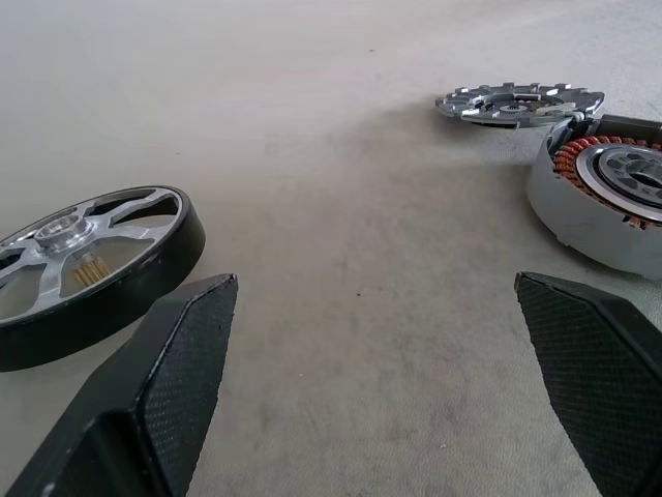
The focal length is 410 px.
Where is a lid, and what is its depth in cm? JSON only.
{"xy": [507, 106], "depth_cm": 23.6}
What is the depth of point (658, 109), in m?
0.26
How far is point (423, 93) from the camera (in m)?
0.27
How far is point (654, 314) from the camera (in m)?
0.15
